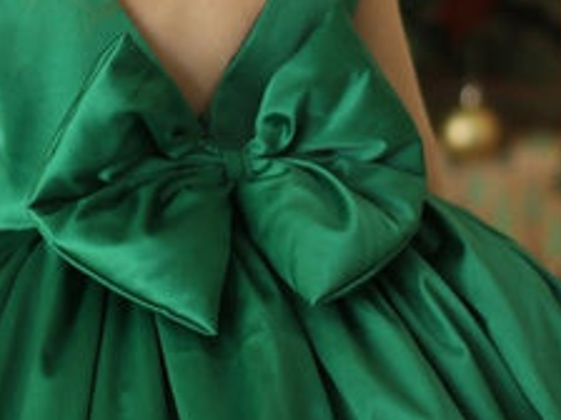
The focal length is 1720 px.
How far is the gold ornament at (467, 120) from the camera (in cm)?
200.4
